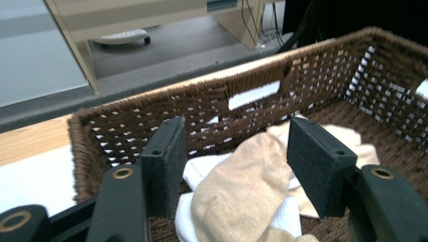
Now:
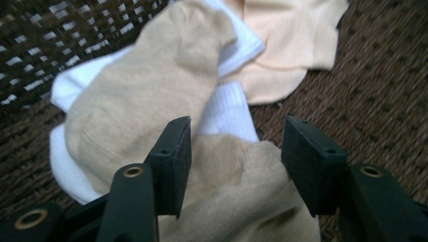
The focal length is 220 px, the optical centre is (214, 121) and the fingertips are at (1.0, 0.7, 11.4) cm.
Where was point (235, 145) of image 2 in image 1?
[288, 239]
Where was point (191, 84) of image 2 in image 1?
[269, 193]
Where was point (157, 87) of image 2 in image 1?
[249, 189]
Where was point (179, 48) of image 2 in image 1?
[263, 168]
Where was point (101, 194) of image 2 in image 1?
out of view
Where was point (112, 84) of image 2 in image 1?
[222, 178]
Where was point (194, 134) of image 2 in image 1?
[267, 226]
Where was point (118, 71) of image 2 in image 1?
[225, 171]
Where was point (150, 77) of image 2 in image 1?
[245, 181]
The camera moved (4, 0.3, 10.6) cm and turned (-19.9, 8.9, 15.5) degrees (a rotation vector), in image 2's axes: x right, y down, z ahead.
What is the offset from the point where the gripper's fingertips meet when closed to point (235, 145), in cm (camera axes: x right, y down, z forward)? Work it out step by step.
Same point in image 1: (288, 239)
Lens distortion: small
Without the rotation = (288, 239) rotated by (19.9, -8.9, -15.5) degrees = (262, 135)
Shift in x = 262 − 235 = 27 px
Pixels from centre = 262 − 214 = 48 px
Depth = (focal length × move right − pixels from centre × move ahead) / shift = (220 × 4 − 48 × 10.6) / 27 = (880 − 508.8) / 27 = 371.2 / 27 = 13.7 cm
Right of the camera = (x − centre x) × depth / focal length = (235 − 214) × 13.7 / 220 = 1.3 cm
Down from the camera = (y − centre y) × depth / focal length = (145 − 121) × 13.7 / 220 = 1.5 cm
Offset = (right, down, depth) − fingertips = (1.3, 1.5, 13.7) − (1.0, 0.7, 11.4) = (0.3, 0.8, 2.3) cm
Between the fingers? no
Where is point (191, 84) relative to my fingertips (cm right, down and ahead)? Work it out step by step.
Same point in image 1: (269, 193)
Lens distortion: small
Without the rotation = (269, 193) rotated by (19.9, -8.9, -15.5) degrees = (238, 103)
Shift in x = 238 − 191 = 47 px
Pixels from centre = 238 − 214 = 24 px
Depth = (focal length × move right − pixels from centre × move ahead) / shift = (220 × 4 − 24 × 10.6) / 47 = (880 − 254.4) / 47 = 625.6 / 47 = 13.3 cm
Right of the camera = (x − centre x) × depth / focal length = (191 − 214) × 13.3 / 220 = -1.4 cm
Down from the camera = (y − centre y) × depth / focal length = (84 − 121) × 13.3 / 220 = -2.2 cm
Offset = (right, down, depth) − fingertips = (-1.4, -2.2, 13.3) − (1.0, 0.7, 11.4) = (-2.4, -2.9, 1.9) cm
Between the fingers? no
